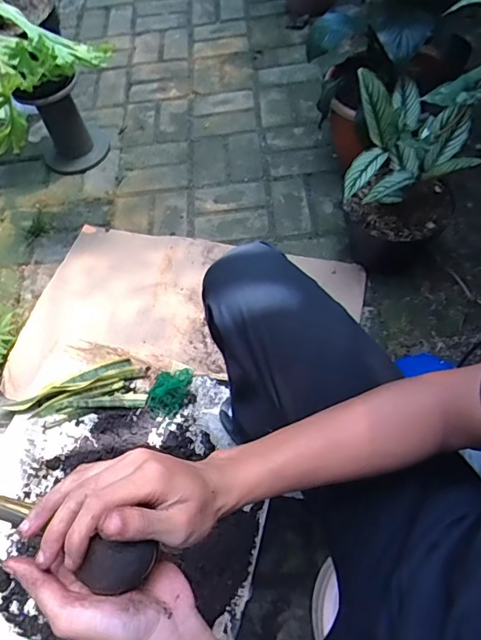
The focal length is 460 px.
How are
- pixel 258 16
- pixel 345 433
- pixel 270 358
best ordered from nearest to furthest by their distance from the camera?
pixel 345 433 → pixel 270 358 → pixel 258 16

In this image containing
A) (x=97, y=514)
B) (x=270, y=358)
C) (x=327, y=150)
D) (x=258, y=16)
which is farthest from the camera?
(x=258, y=16)

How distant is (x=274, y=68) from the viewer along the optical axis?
1.50 m

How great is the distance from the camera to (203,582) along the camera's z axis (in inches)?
28.87

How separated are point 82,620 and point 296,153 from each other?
120.5cm

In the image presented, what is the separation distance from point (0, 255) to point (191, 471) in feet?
3.43

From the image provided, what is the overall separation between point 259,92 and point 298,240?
62.2cm

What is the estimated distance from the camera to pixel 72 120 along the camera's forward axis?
129.6 centimetres

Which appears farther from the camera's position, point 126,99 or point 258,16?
point 258,16

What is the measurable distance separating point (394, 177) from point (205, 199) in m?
0.54

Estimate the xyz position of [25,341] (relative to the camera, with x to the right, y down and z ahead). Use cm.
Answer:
(-47.5, 4.7, 101.7)

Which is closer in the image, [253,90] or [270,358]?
[270,358]

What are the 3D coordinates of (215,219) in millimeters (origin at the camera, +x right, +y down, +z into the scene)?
(-63, -255, 1183)

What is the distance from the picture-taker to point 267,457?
0.39 metres

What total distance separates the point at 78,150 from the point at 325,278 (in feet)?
2.74

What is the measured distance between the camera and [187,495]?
32.7 cm

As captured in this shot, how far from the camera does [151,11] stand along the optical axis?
1.76 metres

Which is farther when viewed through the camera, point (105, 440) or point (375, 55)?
point (375, 55)

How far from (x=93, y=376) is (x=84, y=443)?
13.8 centimetres

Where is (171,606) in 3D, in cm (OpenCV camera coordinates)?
(-4.9, 20.5, 32.4)

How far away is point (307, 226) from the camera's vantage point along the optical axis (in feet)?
3.74

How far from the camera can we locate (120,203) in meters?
1.24

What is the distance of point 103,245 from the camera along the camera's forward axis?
3.852 ft
